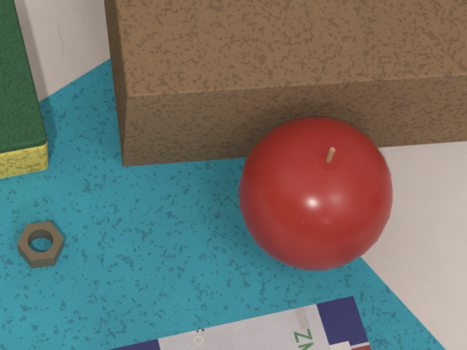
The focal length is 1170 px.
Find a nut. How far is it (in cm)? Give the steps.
Position in the image: (39, 232)
Edge pixels: (17, 247), (63, 242)
Span in pixels = sqrt((63 - 17)^2 + (247 - 242)^2) = 46 px
True span: about 2.2 cm
Distance from the camera = focal length * true span / span in pixels = 1170 * 2.2 / 46 = 56.0 cm
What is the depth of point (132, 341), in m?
0.552
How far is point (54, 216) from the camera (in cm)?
57.8
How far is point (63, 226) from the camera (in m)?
0.576
